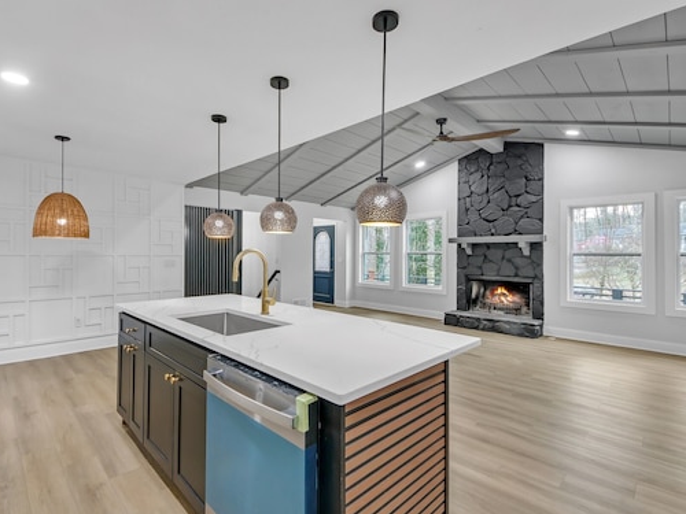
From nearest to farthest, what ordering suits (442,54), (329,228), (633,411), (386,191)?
(386,191), (442,54), (633,411), (329,228)

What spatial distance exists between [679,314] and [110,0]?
6732mm

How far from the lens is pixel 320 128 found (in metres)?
3.39

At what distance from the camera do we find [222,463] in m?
1.45

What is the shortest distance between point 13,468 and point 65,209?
175 centimetres

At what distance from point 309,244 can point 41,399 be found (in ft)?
18.8

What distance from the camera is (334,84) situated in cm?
253

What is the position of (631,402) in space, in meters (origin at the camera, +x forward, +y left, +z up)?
(3.44, -2.55, -1.30)

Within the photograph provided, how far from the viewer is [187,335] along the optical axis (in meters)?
1.76

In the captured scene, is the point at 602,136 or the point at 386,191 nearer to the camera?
the point at 386,191

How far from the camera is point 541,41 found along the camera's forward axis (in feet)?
6.88

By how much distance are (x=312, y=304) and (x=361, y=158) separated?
3.55 meters

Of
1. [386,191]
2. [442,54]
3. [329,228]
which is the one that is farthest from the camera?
[329,228]

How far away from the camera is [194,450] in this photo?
5.61 feet

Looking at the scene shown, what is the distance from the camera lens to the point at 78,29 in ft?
5.92

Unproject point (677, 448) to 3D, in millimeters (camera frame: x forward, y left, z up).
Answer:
(2633, -2247, -1306)

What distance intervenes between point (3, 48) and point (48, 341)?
12.3 feet

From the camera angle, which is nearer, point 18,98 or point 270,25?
point 270,25

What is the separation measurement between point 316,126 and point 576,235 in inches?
190

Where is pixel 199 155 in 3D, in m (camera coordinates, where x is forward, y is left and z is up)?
(4.16, 1.68, 1.18)

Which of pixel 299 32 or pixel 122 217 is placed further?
pixel 122 217

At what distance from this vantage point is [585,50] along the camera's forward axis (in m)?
3.19

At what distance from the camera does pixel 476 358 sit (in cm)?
475
